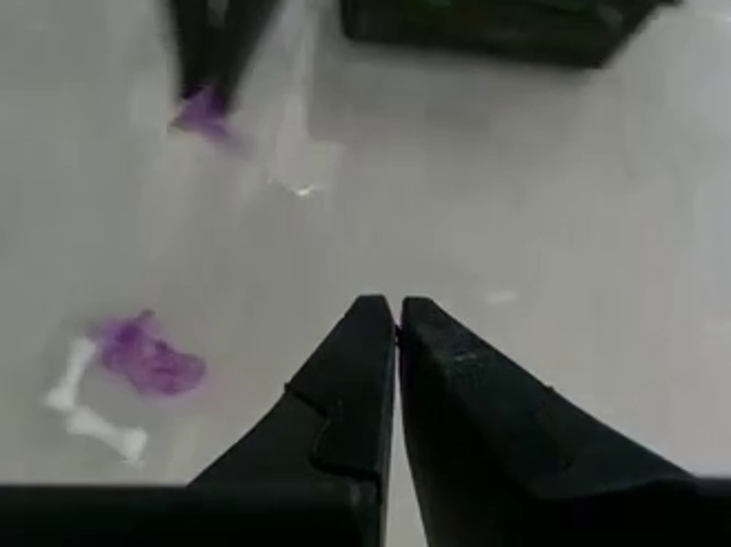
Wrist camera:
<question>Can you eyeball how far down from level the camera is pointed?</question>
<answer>About 55°</answer>
